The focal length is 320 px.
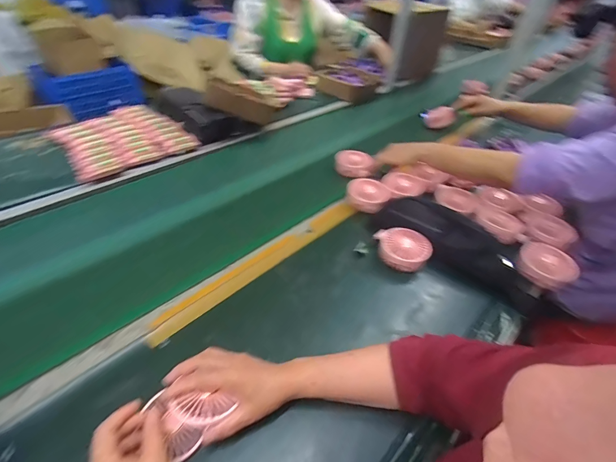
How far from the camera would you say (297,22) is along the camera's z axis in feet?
4.96

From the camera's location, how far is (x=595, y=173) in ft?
1.91

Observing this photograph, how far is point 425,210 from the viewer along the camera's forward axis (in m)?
0.64

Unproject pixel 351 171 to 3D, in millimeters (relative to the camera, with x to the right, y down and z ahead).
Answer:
(112, -154, 819)

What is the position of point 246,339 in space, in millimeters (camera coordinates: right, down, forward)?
(-99, 175, 514)

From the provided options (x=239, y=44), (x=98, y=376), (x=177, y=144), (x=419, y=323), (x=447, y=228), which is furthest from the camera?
(x=239, y=44)

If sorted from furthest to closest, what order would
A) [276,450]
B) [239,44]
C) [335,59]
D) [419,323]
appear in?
1. [335,59]
2. [239,44]
3. [419,323]
4. [276,450]

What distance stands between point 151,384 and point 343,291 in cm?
32.4

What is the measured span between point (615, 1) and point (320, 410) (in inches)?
30.98

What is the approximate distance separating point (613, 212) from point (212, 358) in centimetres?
78.1

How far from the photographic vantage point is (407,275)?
1.962ft

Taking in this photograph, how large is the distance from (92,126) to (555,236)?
4.165 feet

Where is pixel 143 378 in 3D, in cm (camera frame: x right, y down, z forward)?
(-23.4, 20.9, 45.1)

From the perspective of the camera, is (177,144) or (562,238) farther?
(177,144)

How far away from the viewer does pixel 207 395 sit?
0.39m

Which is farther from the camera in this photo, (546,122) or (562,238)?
(546,122)

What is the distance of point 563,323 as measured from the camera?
82.5 cm

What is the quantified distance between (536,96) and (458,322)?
1308 millimetres

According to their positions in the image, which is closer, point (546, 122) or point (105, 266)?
point (105, 266)

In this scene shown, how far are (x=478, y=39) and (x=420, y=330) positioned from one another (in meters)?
2.09

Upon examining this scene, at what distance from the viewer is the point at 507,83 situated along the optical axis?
1.57 metres

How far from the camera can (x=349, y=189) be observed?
72.6 centimetres

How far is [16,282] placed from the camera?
1.827ft
